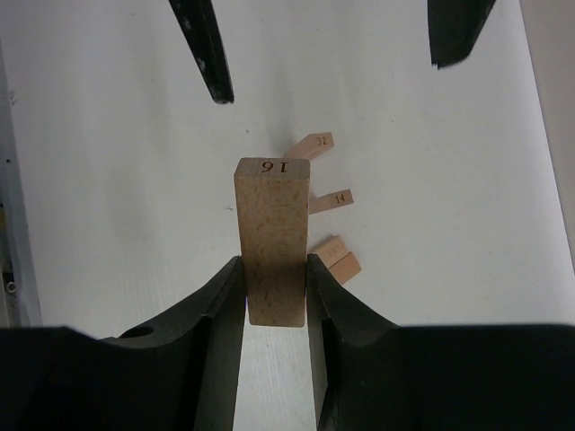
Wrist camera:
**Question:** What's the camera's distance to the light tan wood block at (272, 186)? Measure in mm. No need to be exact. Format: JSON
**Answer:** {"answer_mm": 117}

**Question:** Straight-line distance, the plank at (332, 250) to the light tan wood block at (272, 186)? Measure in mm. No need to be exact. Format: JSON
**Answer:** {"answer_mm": 286}

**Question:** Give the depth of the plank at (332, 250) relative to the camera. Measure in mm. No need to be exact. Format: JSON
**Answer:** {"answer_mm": 394}

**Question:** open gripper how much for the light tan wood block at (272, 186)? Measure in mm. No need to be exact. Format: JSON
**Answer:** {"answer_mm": 24}

